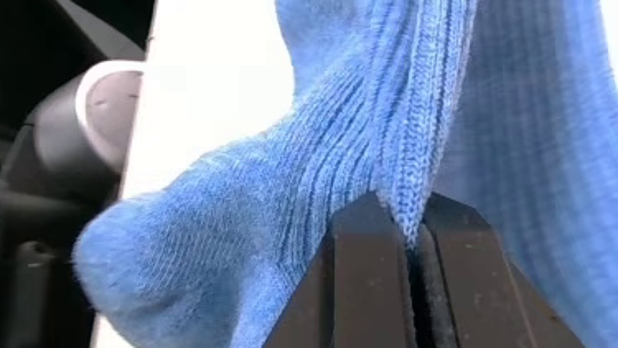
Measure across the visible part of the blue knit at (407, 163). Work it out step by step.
Real size: about 11.4 cm
Edge pixels: (106, 314), (607, 64)
Size in the image = sqrt((607 - 106)^2 + (314 - 64)^2) = 560 px
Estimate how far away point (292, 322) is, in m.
0.068
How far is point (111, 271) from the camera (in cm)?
12.3
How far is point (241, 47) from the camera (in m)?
0.190
